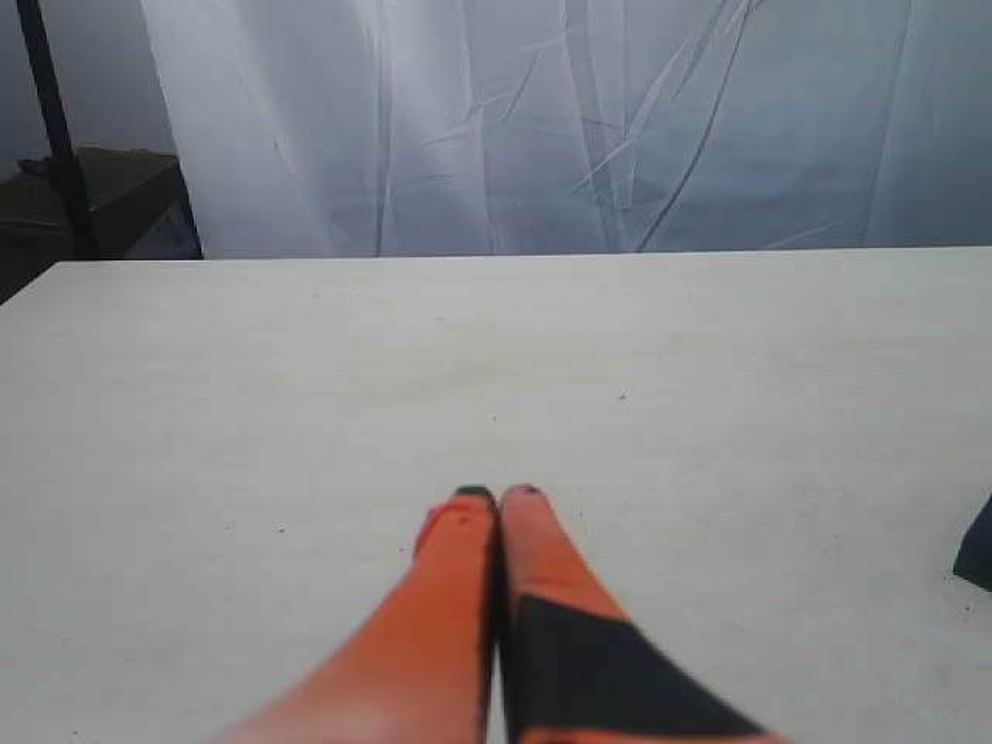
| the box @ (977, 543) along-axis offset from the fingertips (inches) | 8 |
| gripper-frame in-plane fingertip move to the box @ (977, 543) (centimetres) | right 22; down 14 |
